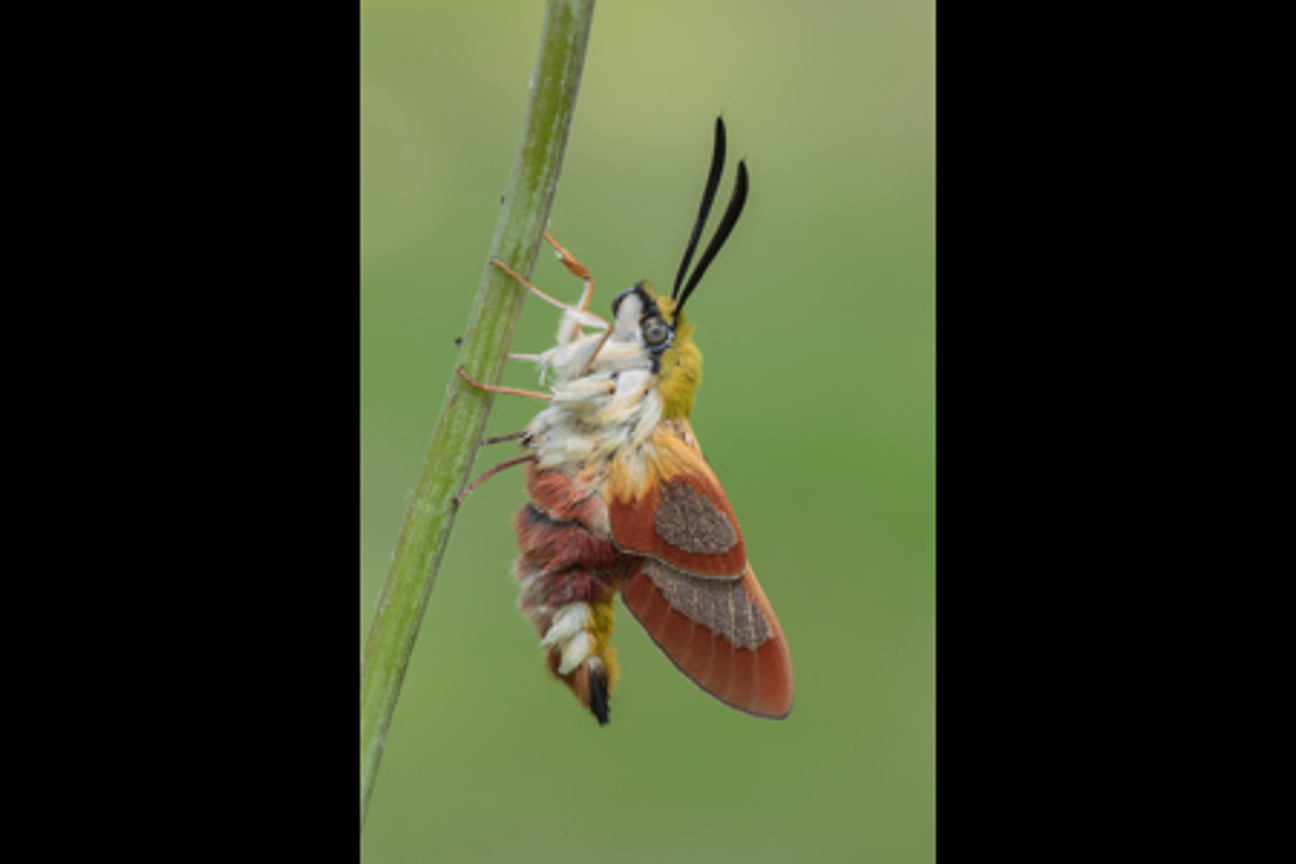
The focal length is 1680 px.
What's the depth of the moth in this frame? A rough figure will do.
87mm
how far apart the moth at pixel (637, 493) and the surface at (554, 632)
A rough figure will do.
8mm
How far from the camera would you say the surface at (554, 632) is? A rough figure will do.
87mm
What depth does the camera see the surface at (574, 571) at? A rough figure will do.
87mm
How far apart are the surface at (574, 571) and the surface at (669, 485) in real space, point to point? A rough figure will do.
7mm
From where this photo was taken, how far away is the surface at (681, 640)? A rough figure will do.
88mm
